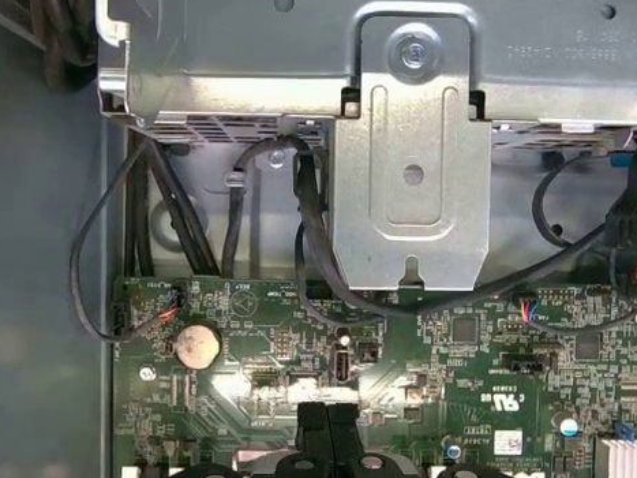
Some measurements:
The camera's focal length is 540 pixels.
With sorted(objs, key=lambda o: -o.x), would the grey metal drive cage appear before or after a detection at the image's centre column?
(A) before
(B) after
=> A
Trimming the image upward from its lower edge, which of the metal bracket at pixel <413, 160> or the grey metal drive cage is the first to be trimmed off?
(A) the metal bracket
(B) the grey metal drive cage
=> A
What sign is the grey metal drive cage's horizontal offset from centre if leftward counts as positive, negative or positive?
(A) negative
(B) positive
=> A
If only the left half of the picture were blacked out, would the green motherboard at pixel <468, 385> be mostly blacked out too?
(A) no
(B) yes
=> A
